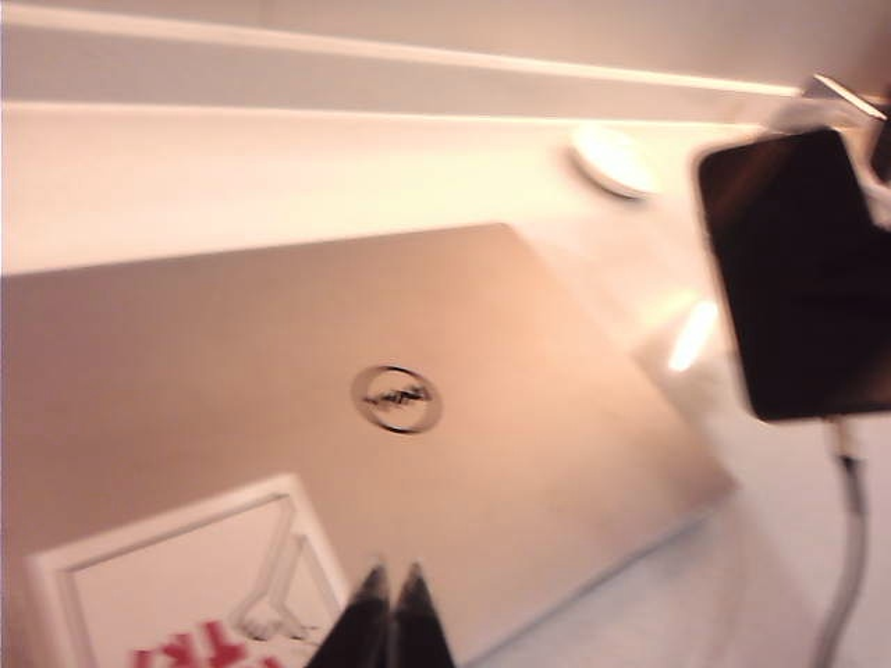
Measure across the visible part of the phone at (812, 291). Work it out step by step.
True size ≈ 14.5 cm
Edges: (775, 137), (842, 413)
Size in the image = √((842 − 775)² + (413 − 137)²) = 284 px
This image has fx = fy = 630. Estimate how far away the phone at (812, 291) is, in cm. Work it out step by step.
Distance from the camera = focal length × true size ÷ size in the image = 630 × 14.5 ÷ 284 = 32.2 cm
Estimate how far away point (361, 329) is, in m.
0.326
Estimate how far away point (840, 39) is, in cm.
88.3
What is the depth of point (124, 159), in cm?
37.9
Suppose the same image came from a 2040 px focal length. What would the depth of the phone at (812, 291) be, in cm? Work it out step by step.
Distance from the camera = focal length × true size ÷ size in the image = 2040 × 14.5 ÷ 284 = 104.2 cm
